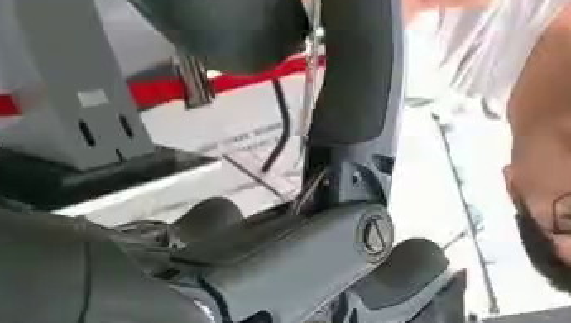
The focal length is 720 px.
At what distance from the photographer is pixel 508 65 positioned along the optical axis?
0.830 m

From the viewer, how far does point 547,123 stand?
807 millimetres

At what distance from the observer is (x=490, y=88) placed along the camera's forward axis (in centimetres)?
84.3

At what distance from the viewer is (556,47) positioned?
0.822 metres

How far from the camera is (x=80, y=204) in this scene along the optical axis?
3.597 feet
